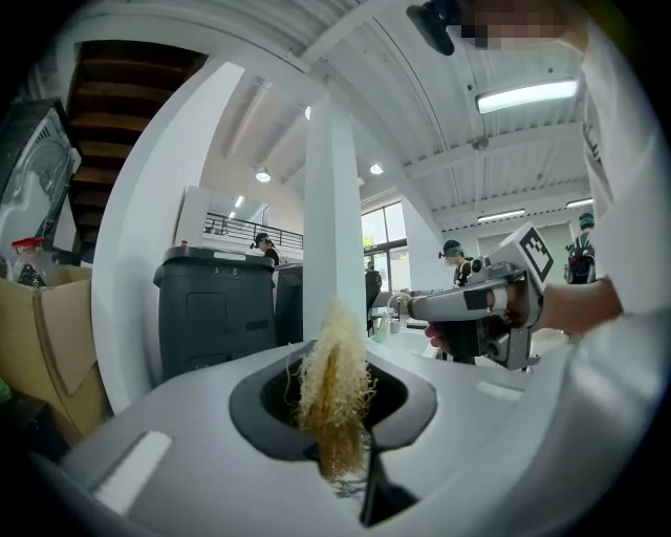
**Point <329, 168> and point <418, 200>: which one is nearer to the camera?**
point <329, 168>

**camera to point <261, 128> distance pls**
about 2.46 m

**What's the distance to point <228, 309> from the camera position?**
about 0.58 m

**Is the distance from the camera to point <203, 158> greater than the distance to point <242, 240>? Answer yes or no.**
no

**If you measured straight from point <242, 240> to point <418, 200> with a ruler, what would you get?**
about 5.41 m

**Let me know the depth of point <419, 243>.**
about 4.83 m

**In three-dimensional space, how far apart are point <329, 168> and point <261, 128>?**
about 3.24 m

